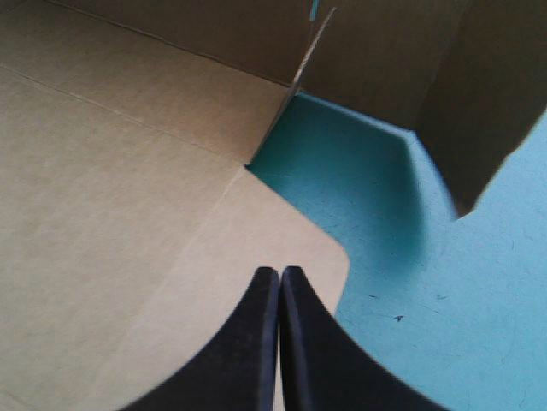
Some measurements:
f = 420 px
Does point (361, 52) sit beyond the 0.5 meters mark from the camera? Reply YES or NO.

NO

If you stretched a string from point (20, 332) straight to point (516, 22), how long would it be, in meters? A rough figure will do.

0.30

Give me the range from the camera to point (516, 22). Report lengths in meters. A rough figure will do.

0.22

